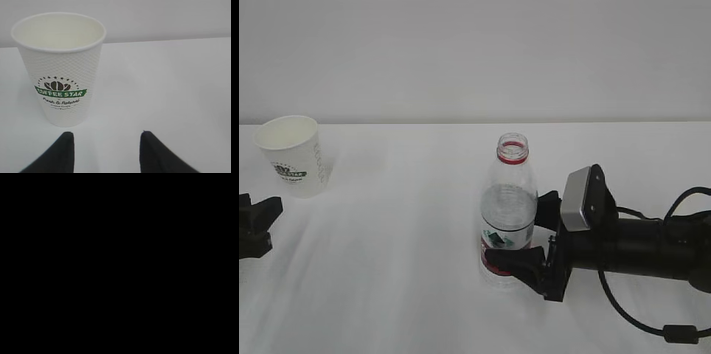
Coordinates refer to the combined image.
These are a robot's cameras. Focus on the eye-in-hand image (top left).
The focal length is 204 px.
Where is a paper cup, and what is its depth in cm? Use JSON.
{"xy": [59, 71], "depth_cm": 18.8}
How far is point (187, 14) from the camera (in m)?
0.45
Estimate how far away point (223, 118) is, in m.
0.28
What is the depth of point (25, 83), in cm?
31.6
